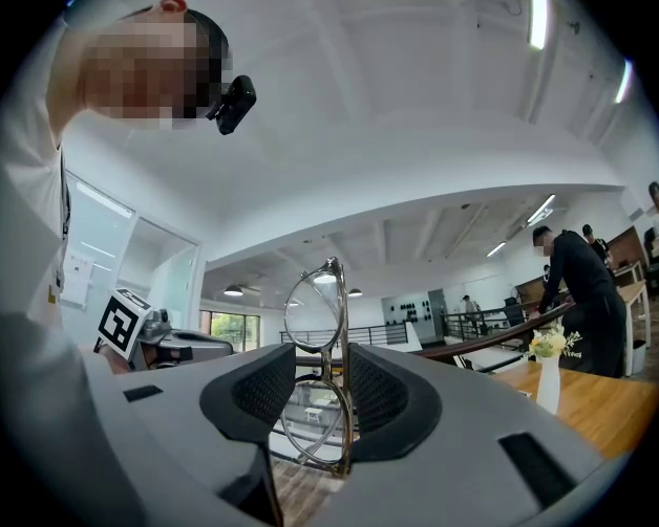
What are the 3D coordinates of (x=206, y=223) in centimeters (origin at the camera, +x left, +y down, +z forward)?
(200.9, -65.6, 217.0)

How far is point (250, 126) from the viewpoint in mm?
1566

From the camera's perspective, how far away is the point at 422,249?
5.535 meters

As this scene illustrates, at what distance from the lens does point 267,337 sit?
7.074m

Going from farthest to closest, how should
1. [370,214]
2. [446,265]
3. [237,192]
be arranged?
[446,265]
[237,192]
[370,214]

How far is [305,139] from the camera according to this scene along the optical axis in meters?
1.874

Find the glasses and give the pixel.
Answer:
(326,363)

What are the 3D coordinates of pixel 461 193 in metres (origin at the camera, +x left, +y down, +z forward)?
(-1.214, -0.649, 1.156)

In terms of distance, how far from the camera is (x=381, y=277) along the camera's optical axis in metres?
6.993

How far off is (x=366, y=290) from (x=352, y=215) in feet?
19.802

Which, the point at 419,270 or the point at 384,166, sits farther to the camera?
the point at 419,270

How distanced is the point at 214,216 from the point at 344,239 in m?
3.443

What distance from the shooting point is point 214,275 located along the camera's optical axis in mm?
4646

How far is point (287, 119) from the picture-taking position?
1.627m

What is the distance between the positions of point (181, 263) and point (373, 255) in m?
5.674

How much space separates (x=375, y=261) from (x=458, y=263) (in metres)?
3.885

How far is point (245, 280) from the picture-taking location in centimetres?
561.4

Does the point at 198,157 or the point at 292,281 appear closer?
the point at 198,157
